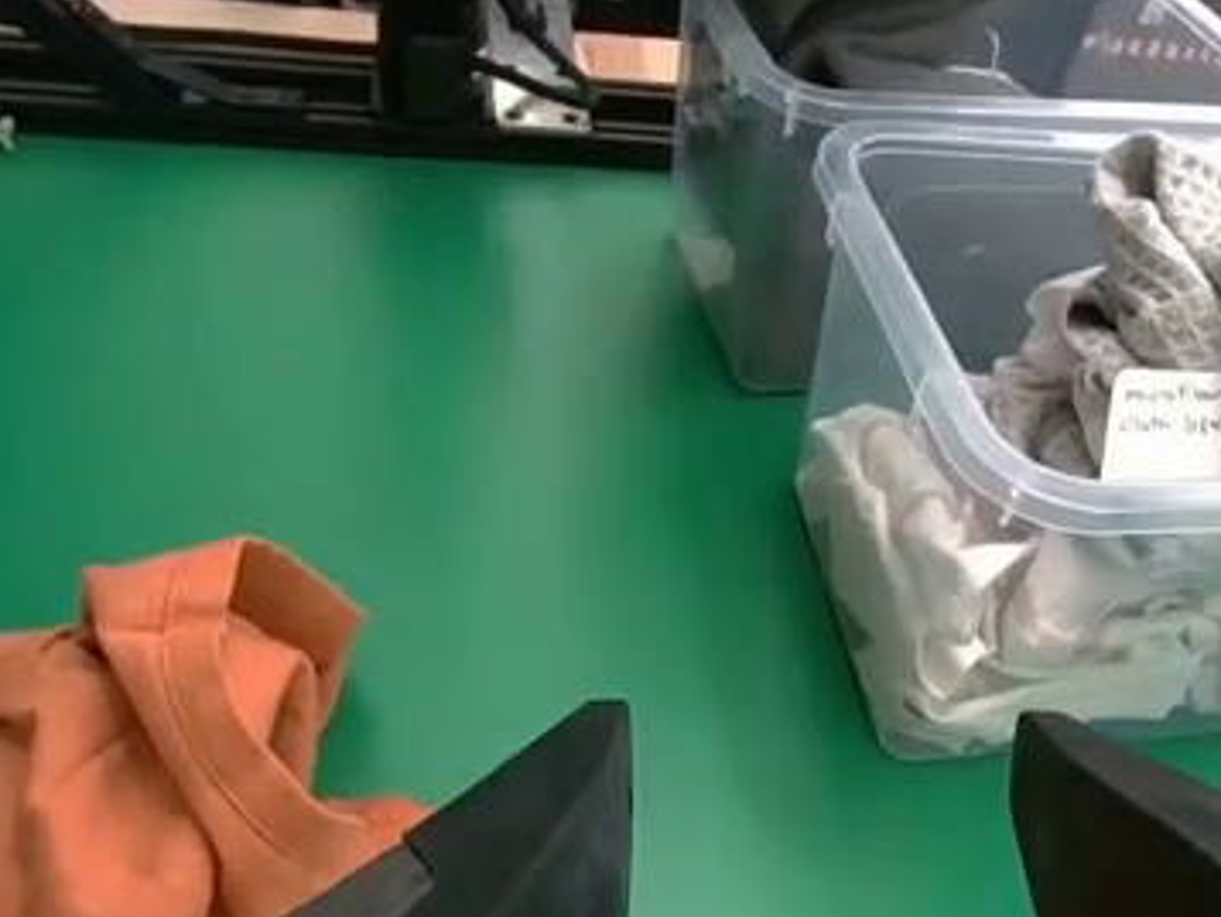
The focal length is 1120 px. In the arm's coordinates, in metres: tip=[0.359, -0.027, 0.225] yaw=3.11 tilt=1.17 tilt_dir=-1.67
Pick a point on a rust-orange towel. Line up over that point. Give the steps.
Rust-orange towel: at (80, 761)
Spot straight below the gripper: below the picture
Offset right in the picture ≈ -0.134 m
Offset up in the picture ≈ 0.079 m
Picture right, in the arm's axes = (cos(yaw), sin(yaw)) = (cos(3.11), sin(3.11)) = (-1.000, 0.032)
Picture up, in the arm's axes = (-sin(yaw), cos(yaw)) = (-0.032, -1.000)
Move = offset right · picture right + offset up · picture up = -0.134 · (-1.000, 0.032) + 0.079 · (-0.032, -1.000) = (0.131, -0.083) m
New position = tip + move = (0.359, -0.027) + (0.131, -0.083) = (0.490, -0.110) m
Distance to move = √(0.131² + (-0.083)²) = 0.155 m
Lined up before moving (within 0.02 m)? 0.155 ≥ 0.02, so no
